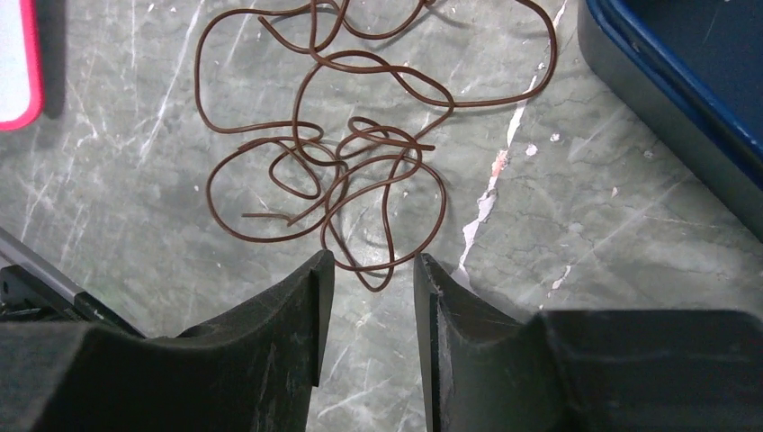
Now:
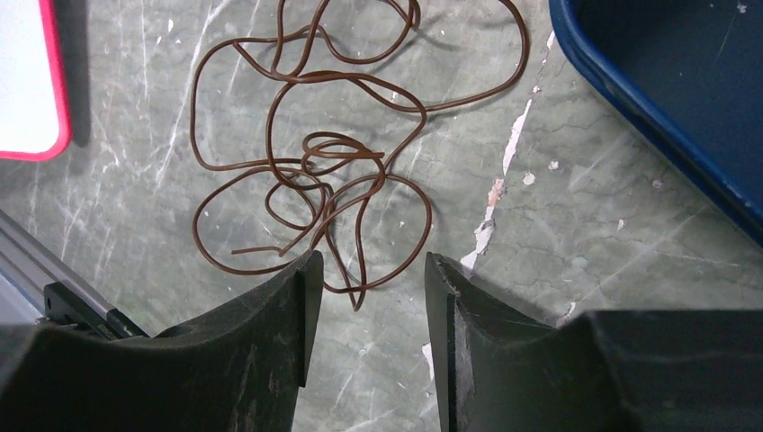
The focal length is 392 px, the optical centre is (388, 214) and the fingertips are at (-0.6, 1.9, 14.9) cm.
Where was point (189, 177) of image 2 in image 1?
[179, 150]
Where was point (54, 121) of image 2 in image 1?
[25, 89]
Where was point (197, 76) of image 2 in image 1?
[200, 46]
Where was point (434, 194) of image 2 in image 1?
[439, 165]
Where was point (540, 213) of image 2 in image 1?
[540, 182]
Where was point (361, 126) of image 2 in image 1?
[367, 99]
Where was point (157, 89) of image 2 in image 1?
[146, 59]
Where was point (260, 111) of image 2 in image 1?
[262, 83]
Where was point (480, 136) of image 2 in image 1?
[486, 109]
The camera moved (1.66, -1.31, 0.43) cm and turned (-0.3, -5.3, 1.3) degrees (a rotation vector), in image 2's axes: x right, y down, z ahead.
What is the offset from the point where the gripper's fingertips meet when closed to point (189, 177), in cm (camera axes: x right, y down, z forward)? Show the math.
In image 1: (179, 150)
Lens distortion: small
Without the rotation = (179, 150) rotated by (0.3, 5.3, -1.3) degrees = (222, 155)
Parallax in x = 222 − 189 = 33 px
Pixels from centre = 222 − 388 = -166 px
Depth = (focal length × move right − pixels from centre × move ahead) ÷ parallax = (392 × 1.66 − (-166) × 0.43) ÷ 33 = (650.72 − (-71.38)) ÷ 33 = 722.1 ÷ 33 = 21.9 cm
Right of the camera = (x − centre x) × depth ÷ focal length = (189 − 388) × 21.9 ÷ 392 = -11.1 cm
Down from the camera = (y − centre y) × depth ÷ focal length = (177 − 214) × 21.9 ÷ 392 = -2.1 cm
Offset = (right, down, depth) − fingertips = (-11.1, -2.1, 21.9) − (-0.6, 1.9, 14.9) = (-10.5, -4.0, 7.0) cm
Between the fingers? no
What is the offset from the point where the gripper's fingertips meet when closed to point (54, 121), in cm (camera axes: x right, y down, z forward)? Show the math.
In image 1: (25, 89)
Lens distortion: small
Without the rotation = (25, 89) rotated by (0.3, 5.3, -1.3) degrees = (84, 104)
Parallax in x = 84 − 54 = 30 px
Pixels from centre = 84 − 388 = -304 px
Depth = (focal length × move right − pixels from centre × move ahead) ÷ parallax = (392 × 1.66 − (-304) × 0.43) ÷ 30 = (650.72 − (-130.72)) ÷ 30 = 781.44 ÷ 30 = 26.0 cm
Right of the camera ≈ -22.5 cm
Down from the camera ≈ -6.2 cm
Offset = (right, down, depth) − fingertips = (-22.5, -6.2, 26.0) − (-0.6, 1.9, 14.9) = (-21.9, -8.1, 11.1) cm
Between the fingers? no
